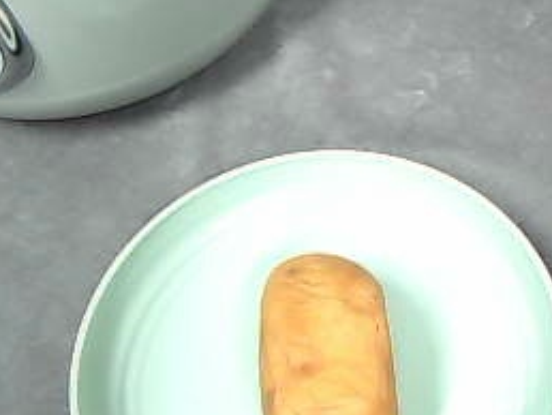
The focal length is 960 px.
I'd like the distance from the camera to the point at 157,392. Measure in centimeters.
40.2 centimeters
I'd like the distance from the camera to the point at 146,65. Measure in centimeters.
46.3 centimeters
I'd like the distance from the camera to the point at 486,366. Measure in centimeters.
38.4 centimeters
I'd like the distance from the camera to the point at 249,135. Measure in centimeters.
48.4 centimeters
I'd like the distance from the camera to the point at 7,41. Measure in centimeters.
43.0 centimeters
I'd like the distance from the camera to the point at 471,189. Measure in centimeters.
41.3 centimeters
